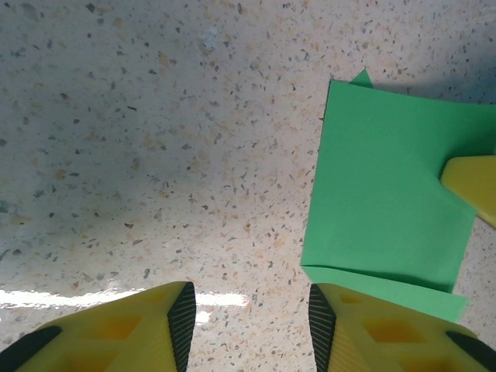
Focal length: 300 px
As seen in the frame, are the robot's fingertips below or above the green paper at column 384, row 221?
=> below
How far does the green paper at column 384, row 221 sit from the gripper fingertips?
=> 104 millimetres
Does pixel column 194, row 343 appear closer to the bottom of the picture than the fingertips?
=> yes
